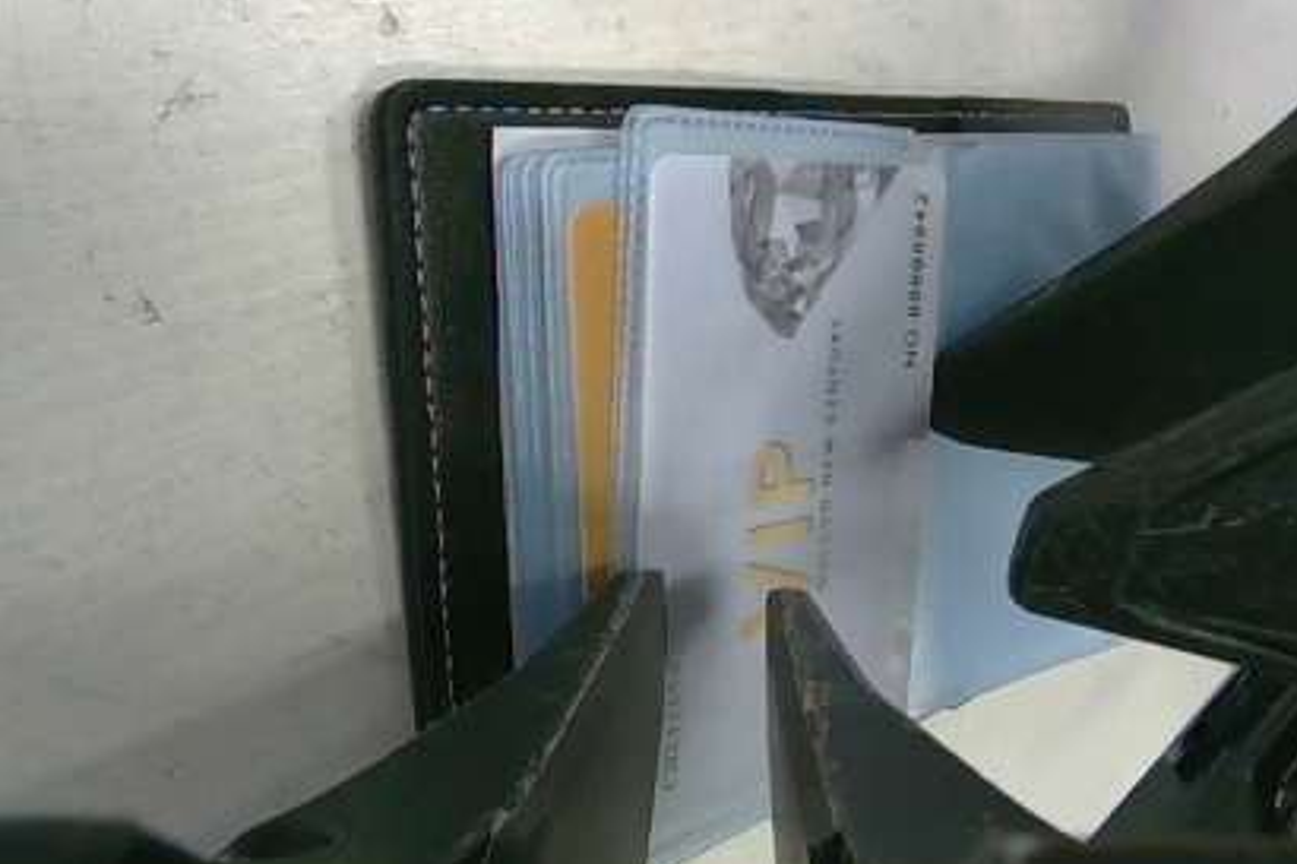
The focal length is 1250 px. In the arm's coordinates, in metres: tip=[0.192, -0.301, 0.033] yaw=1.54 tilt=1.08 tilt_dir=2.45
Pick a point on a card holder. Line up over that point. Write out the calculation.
Card holder: at (434, 128)
Spot straight below the gripper: (600, 585)
Gap right in the image: about -0.029 m
Gap up in the image: about 0.054 m
Image right, in the arm's axes = (cos(yaw), sin(yaw)) = (cos(1.54), sin(1.54)) = (0.031, 1.000)
Image up, in the arm's axes = (-sin(yaw), cos(yaw)) = (-1.000, 0.031)
Move = gap right * image right + gap up * image up = -0.029 * (0.031, 1.000) + 0.054 * (-1.000, 0.031) = (-0.055, -0.027) m
New position = tip + move = (0.192, -0.301) + (-0.055, -0.027) = (0.137, -0.328) m
Distance to move = sqrt((-0.055)^2 + (-0.027)^2) = 0.061 m
Already lined up (within 0.02 m)? 0.061 >= 0.02, so no
